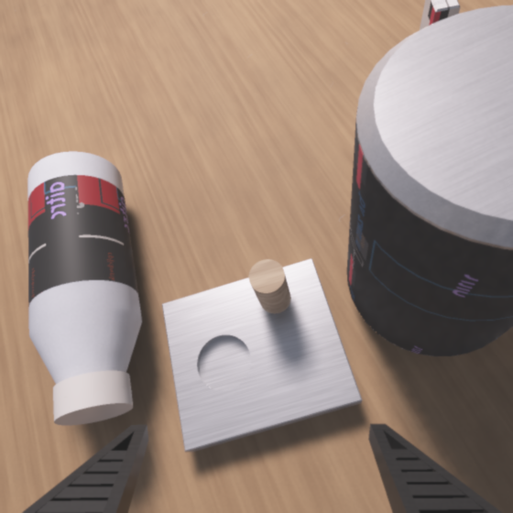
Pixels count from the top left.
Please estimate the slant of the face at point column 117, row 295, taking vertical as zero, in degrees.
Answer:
29
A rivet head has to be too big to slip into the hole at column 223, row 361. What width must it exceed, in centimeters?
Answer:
2.4
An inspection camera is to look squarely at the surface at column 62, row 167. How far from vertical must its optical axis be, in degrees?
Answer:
13
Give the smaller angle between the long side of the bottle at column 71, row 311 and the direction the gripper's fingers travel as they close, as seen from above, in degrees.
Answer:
75
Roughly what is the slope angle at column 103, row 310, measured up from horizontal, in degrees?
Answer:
47
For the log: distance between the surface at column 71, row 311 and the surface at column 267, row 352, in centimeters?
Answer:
8.2
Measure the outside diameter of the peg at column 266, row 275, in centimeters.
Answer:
1.5
